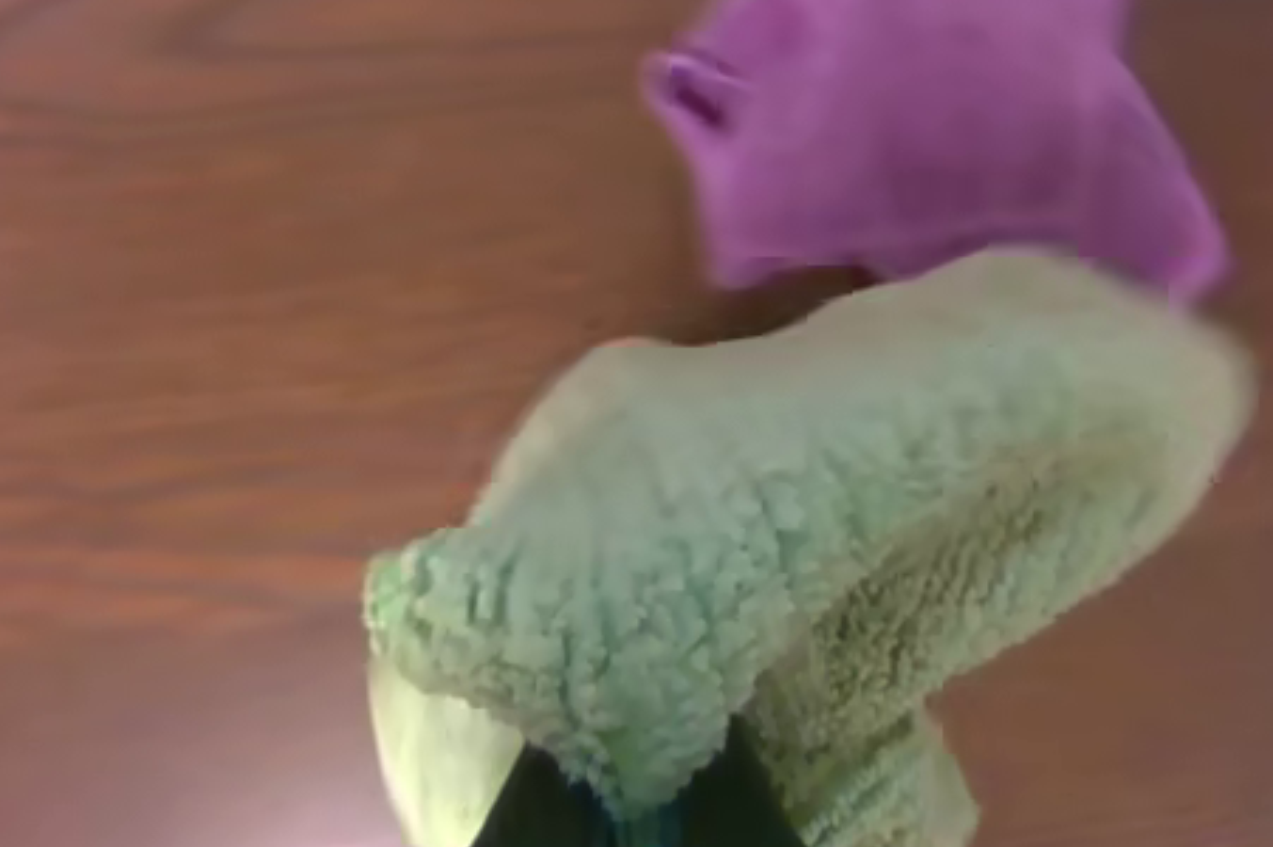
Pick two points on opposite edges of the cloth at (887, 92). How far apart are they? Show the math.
True size ≈ 17.2 cm
Opposite edges: (647, 85), (1147, 100)
Apparent size = √((1147 − 647)² + (100 − 85)²) = 500 px
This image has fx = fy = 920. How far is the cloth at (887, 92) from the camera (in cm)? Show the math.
Distance = focal length × true size ÷ apparent size = 920 × 17.2 ÷ 500 = 31.6 cm
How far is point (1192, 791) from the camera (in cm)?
29.8
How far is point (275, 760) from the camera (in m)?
0.331
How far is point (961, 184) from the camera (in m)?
0.309
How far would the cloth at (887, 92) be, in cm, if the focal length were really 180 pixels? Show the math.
Distance = focal length × true size ÷ apparent size = 180 × 17.2 ÷ 500 = 6.2 cm
